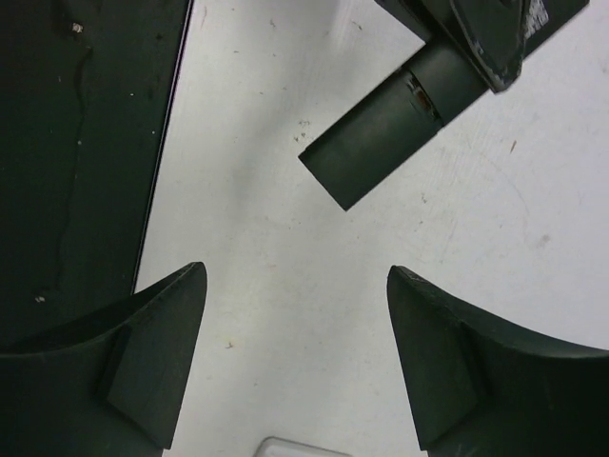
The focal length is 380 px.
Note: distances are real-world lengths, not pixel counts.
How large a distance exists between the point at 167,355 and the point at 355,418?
435 millimetres

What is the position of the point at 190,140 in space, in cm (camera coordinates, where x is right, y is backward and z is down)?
(-10.1, -33.8, -7.8)

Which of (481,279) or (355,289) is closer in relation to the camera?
(355,289)

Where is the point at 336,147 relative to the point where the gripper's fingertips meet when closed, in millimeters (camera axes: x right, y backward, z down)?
(20, -36, -58)

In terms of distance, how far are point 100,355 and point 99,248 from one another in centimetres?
31.7

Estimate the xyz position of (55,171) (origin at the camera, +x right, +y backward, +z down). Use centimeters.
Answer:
(-21.4, -32.2, -4.8)

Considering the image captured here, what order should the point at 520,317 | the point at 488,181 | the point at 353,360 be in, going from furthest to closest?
1. the point at 520,317
2. the point at 353,360
3. the point at 488,181

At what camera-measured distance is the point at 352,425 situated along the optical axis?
47.8cm

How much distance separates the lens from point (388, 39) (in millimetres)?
344

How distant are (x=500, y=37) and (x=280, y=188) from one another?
233 mm

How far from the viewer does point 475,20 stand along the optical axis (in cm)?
16.3

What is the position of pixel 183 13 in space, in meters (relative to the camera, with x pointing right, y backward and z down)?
(-0.099, -0.307, -0.177)

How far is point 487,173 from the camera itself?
0.406 meters

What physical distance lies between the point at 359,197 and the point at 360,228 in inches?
7.92

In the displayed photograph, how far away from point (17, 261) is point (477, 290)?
487mm

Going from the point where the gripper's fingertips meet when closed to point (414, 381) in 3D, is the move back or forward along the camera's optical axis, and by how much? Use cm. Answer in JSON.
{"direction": "back", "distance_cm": 3.3}

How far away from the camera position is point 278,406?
0.446m

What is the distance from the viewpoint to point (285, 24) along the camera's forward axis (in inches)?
12.74

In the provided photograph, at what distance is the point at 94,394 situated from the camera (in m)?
0.070

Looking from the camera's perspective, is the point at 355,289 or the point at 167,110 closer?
the point at 167,110

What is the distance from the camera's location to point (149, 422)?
0.095 meters

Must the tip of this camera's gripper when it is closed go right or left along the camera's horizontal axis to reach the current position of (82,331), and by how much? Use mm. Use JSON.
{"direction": "left", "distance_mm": 45}

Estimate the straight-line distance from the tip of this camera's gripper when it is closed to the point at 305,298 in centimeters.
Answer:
26.6

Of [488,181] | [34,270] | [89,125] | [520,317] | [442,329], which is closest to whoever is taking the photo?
[442,329]

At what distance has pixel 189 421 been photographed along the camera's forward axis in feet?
1.402

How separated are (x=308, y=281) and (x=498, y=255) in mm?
229

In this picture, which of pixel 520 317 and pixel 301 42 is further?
pixel 520 317
